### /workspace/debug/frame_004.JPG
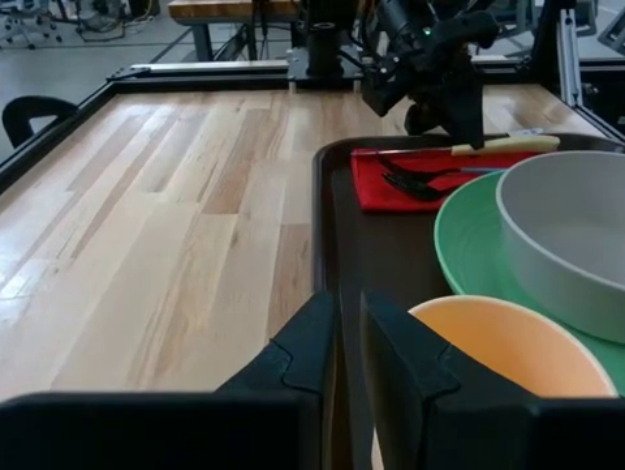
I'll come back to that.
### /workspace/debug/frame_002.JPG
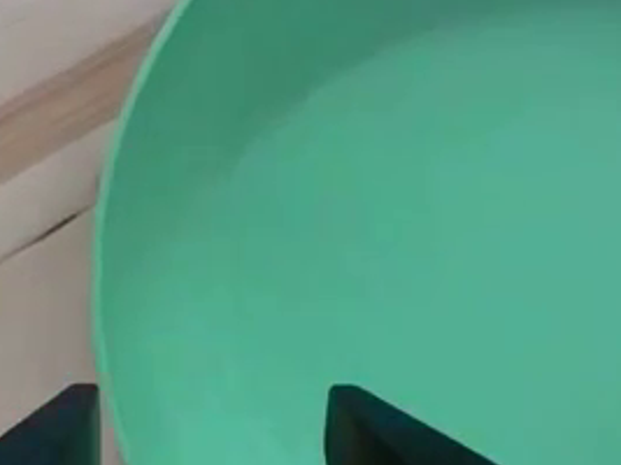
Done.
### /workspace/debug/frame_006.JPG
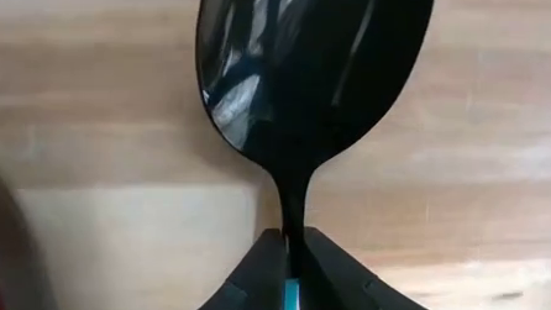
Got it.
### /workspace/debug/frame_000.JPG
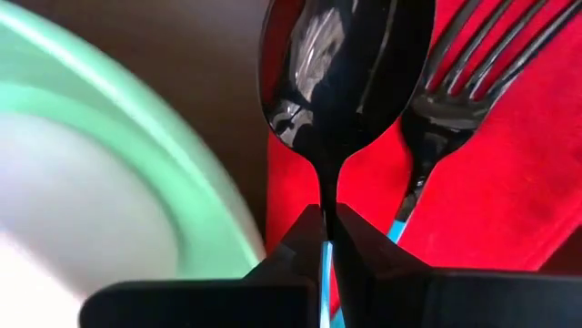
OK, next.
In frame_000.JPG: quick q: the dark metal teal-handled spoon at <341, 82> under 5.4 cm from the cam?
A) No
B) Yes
A
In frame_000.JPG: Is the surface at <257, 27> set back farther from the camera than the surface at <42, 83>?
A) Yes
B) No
B
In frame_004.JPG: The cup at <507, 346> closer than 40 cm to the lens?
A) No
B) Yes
B
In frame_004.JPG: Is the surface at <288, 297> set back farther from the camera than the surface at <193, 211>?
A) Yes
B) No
B
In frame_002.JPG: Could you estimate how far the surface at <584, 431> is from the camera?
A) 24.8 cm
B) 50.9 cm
A
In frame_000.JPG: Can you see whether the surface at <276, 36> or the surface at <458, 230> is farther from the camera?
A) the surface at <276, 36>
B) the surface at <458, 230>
B
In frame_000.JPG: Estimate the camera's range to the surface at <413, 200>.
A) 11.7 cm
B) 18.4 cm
A
